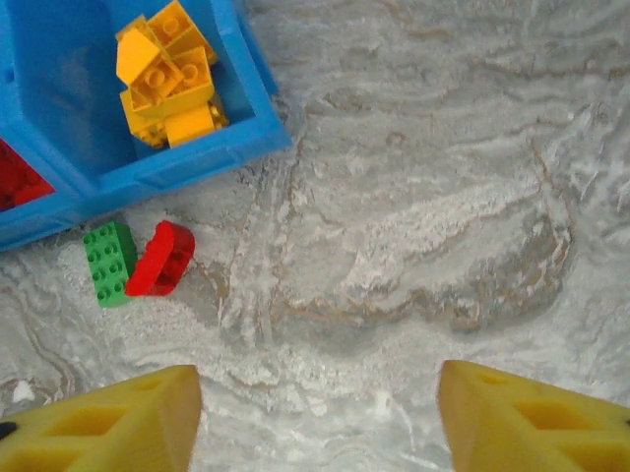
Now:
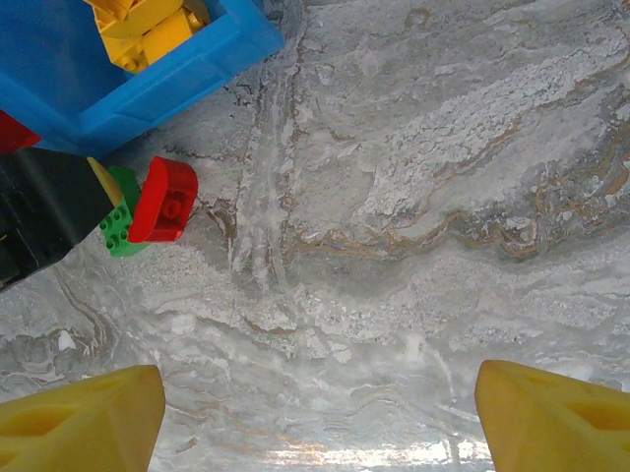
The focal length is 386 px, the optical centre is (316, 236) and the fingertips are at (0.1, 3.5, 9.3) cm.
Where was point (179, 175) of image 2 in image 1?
[181, 238]
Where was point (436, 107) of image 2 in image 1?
[407, 207]
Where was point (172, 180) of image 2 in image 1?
[177, 242]
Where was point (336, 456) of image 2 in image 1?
out of view
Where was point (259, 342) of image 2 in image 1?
[241, 396]
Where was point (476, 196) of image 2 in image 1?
[436, 279]
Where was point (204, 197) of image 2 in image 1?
[199, 259]
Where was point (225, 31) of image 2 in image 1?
[251, 131]
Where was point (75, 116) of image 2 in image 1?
[95, 177]
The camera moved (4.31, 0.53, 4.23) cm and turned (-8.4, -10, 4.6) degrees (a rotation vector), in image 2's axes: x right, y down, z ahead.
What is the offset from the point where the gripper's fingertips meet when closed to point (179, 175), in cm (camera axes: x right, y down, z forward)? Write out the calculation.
In image 1: (181, 238)
Lens distortion: small
With the camera's turn undone = (181, 238) rotated by (8.4, 10, -4.6) degrees = (251, 190)
Parallax in x = 251 − 179 = 72 px
Pixels from centre = 251 − 316 = -65 px
Depth = (focal length × move right − pixels from centre × move ahead) ÷ parallax = (386 × 4.31 − (-65) × 4.23) ÷ 72 = (1663.66 − (-274.95)) ÷ 72 = 1938.61 ÷ 72 = 26.9 cm
Right of the camera = (x − centre x) × depth ÷ focal length = (179 − 316) × 26.9 ÷ 386 = -9.5 cm
Down from the camera = (y − centre y) × depth ÷ focal length = (175 − 236) × 26.9 ÷ 386 = -4.3 cm
From the fingertips = (right, down, depth) − fingertips = (-9.5, -4.3, 26.9) − (0.1, 3.5, 9.3) = (-9.6, -7.8, 17.6) cm
Between the fingers? no
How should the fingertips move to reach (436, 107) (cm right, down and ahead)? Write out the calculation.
In image 1: (407, 207)
Lens distortion: small
With the camera's turn undone = (407, 207) rotated by (8.4, 10, -4.6) degrees = (480, 135)
Parallax in x = 480 − 436 = 44 px
Pixels from centre = 480 − 316 = 164 px
Depth = (focal length × move right − pixels from centre × move ahead) ÷ parallax = (386 × 4.31 − 164 × 4.23) ÷ 44 = (1663.66 − 693.72) ÷ 44 = 969.94 ÷ 44 = 22.0 cm
Right of the camera = (x − centre x) × depth ÷ focal length = (436 − 316) × 22.0 ÷ 386 = 6.8 cm
Down from the camera = (y − centre y) × depth ÷ focal length = (107 − 236) × 22.0 ÷ 386 = -7.4 cm
From the fingertips = (right, down, depth) − fingertips = (6.8, -7.4, 22.0) − (0.1, 3.5, 9.3) = (6.7, -10.9, 12.7) cm
Between the fingers? no
